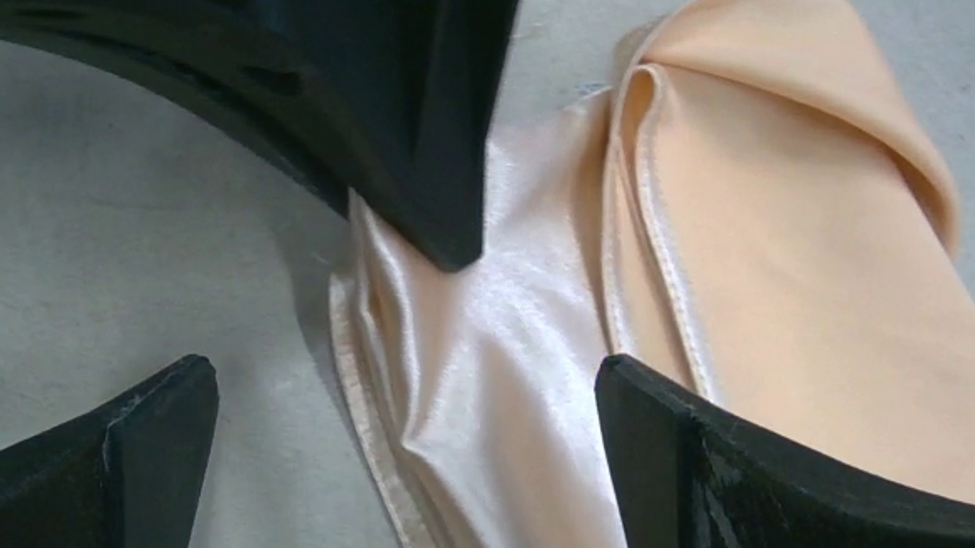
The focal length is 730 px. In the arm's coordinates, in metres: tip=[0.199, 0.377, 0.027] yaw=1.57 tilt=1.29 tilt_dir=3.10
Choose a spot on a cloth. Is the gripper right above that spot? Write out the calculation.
Cloth: at (721, 204)
Going straight down, the gripper lands at: (397, 387)
Error right in the picture ~ 0.086 m
Error up in the picture ~ 0.052 m
Picture right, in the arm's axes = (cos(yaw), sin(yaw)) = (cos(1.57), sin(1.57)) = (0.001, 1.000)
Picture up, in the arm's axes = (-sin(yaw), cos(yaw)) = (-1.000, 0.001)
Move = error right * picture right + error up * picture up = 0.086 * (0.001, 1.000) + 0.052 * (-1.000, 0.001) = (-0.052, 0.086) m
Target = tip + move = (0.199, 0.377) + (-0.052, 0.086) = (0.147, 0.463) m
Length of the move = sqrt((-0.052)**2 + 0.086**2) = 0.100 m
Lined up (within 0.02 m)? 0.100 >= 0.02, so no
